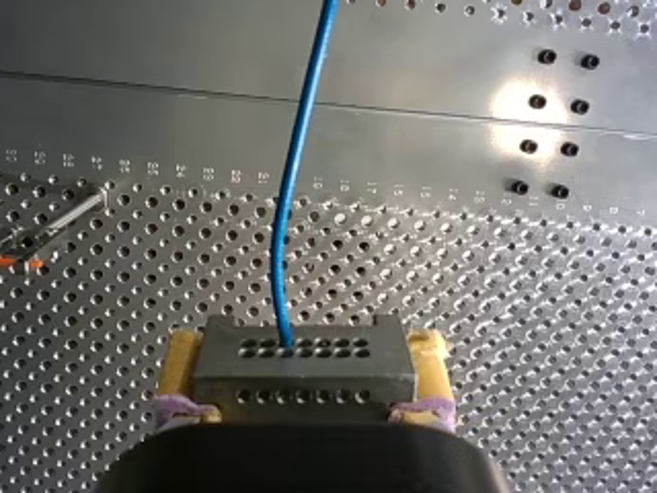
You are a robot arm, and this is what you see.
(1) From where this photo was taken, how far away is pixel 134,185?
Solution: around 445 millimeters
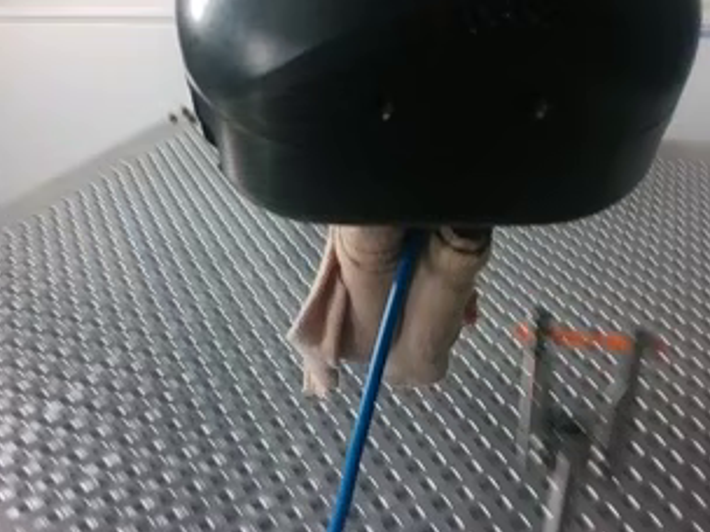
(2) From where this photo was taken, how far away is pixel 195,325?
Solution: around 520 millimeters
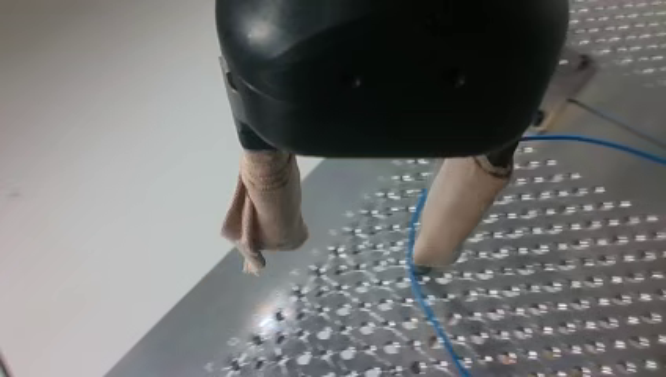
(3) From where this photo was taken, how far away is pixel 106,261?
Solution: around 347 millimeters
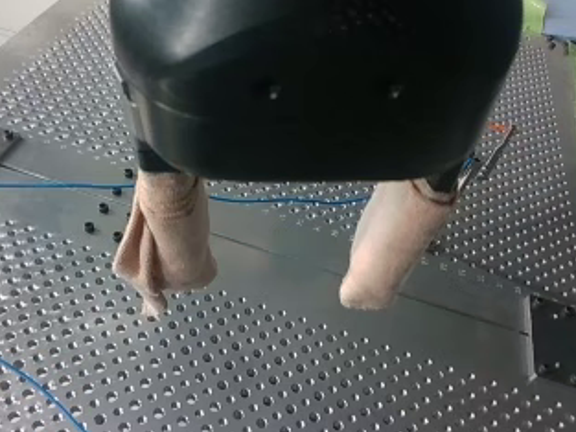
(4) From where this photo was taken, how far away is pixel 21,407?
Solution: around 412 millimeters
